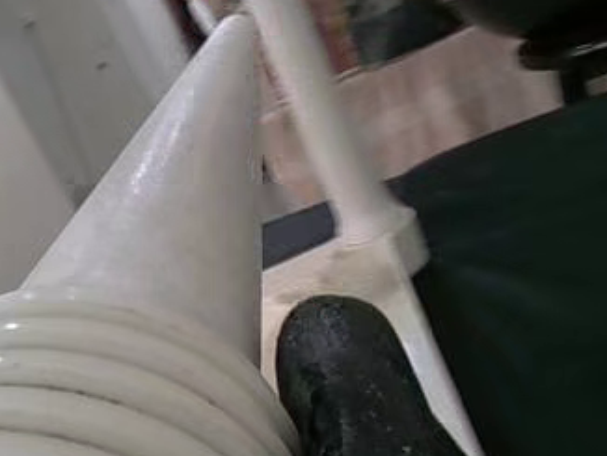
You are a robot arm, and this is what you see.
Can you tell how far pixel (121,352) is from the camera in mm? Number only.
64
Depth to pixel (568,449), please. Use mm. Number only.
272
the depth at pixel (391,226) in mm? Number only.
489
